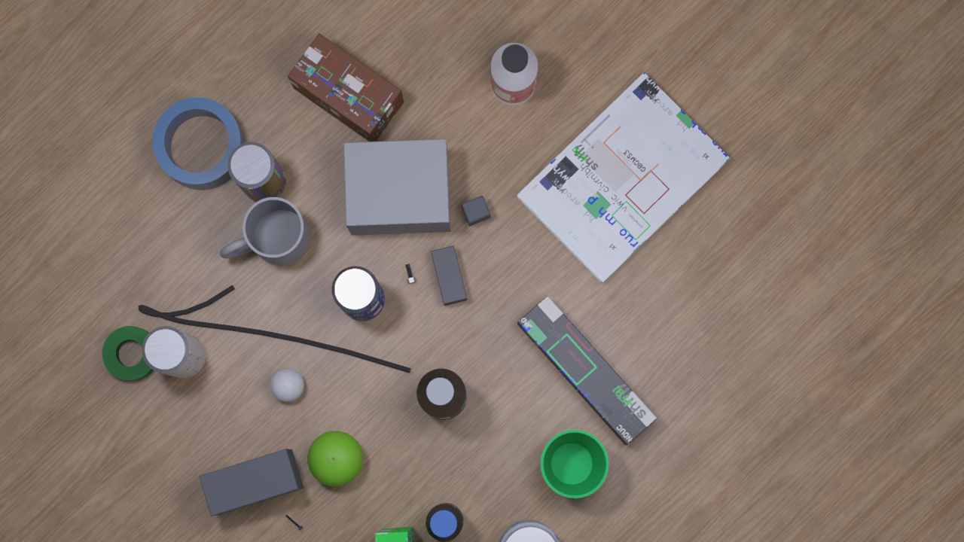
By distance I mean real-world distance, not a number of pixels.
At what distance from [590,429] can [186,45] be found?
67.0 cm

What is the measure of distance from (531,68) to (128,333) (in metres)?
0.57

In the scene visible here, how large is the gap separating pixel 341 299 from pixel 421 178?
0.17 meters

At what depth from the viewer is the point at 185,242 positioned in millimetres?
2284

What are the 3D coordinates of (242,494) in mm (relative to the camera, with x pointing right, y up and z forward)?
(-273, -256, 2183)

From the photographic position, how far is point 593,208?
2.27m

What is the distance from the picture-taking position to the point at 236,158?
84.99 inches

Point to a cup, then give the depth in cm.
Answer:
[575,464], 225.3 cm

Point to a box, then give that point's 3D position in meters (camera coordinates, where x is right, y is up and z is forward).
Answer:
(346, 88), at (-0.158, 0.213, 2.226)

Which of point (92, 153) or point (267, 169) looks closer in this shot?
point (267, 169)

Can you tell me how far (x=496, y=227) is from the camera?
2285mm

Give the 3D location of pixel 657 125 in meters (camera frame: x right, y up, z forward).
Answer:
(0.210, 0.174, 2.279)

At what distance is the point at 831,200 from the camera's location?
7.505 ft

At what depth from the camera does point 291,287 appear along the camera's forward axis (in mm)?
2279

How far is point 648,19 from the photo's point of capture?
2.31 metres

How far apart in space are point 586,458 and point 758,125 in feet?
1.48

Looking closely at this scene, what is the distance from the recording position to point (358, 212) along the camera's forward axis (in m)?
2.19
